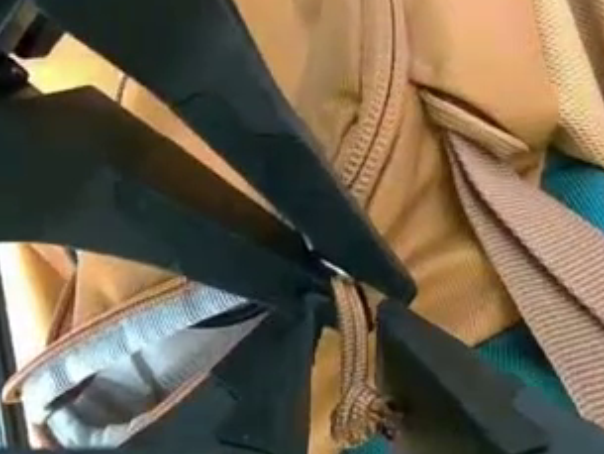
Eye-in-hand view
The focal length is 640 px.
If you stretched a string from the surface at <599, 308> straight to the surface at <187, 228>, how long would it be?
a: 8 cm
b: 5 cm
a
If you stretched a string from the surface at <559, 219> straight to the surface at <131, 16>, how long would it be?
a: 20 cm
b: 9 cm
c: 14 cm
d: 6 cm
b
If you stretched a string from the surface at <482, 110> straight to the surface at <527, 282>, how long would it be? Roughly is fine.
4 cm
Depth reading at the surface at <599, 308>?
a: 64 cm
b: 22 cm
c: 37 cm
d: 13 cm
d
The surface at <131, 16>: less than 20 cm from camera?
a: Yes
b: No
a
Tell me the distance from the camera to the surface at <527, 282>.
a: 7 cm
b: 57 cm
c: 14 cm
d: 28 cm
c
